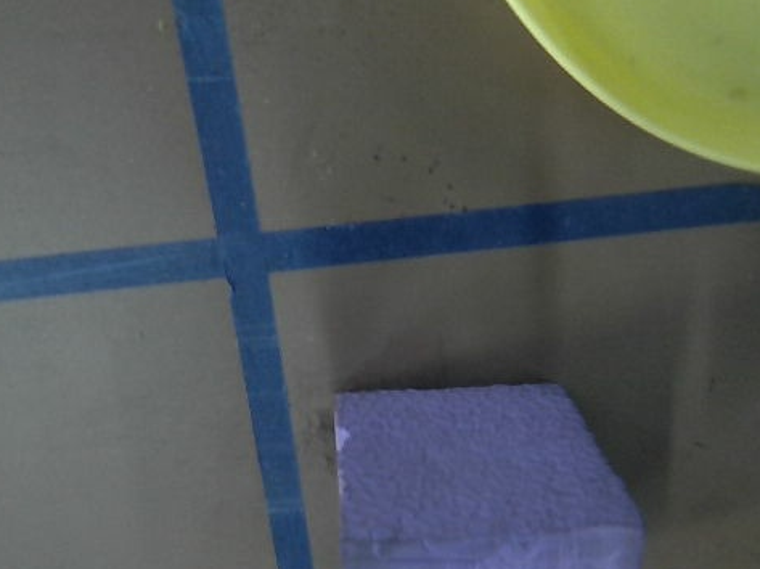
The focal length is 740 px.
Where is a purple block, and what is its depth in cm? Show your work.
Position in the image: (490, 536)
Endpoints: (345, 561), (640, 549)
Apparent span = √((640 - 345)² + (561 - 549)²) = 295 px
Physical span ≈ 5.6 cm
Distance from the camera = focal length × physical span / apparent span = 740 × 5.6 / 295 = 14.0 cm
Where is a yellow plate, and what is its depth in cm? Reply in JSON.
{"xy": [735, 52], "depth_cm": 15.4}
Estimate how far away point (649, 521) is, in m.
0.211
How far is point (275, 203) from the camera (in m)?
0.167
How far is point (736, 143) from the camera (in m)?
0.149
